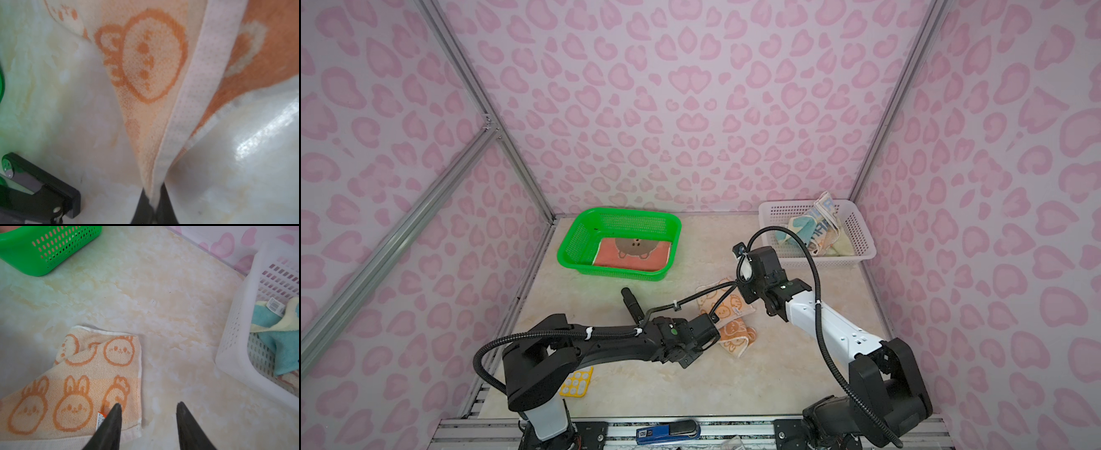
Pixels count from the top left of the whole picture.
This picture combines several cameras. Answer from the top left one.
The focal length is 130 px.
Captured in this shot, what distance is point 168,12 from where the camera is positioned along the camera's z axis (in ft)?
0.215

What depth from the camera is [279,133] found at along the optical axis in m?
0.075

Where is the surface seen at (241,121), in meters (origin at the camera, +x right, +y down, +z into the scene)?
(0.062, 0.006, 0.082)

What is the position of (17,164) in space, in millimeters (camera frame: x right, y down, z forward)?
(-188, 71, 185)

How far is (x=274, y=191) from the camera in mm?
80

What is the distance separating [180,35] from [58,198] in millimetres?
198

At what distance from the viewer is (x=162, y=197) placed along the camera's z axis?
0.232 ft

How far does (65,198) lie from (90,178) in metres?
0.040

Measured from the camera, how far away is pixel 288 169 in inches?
2.98

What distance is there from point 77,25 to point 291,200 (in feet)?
0.641

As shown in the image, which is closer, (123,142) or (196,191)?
(196,191)

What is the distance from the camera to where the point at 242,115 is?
0.266 feet

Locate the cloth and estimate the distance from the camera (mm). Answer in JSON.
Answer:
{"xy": [149, 58], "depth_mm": 79}

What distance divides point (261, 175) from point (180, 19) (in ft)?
0.343

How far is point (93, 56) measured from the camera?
0.120 meters

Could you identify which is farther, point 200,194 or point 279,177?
point 200,194

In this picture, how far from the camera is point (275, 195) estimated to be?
0.080 metres

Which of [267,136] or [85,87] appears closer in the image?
[267,136]
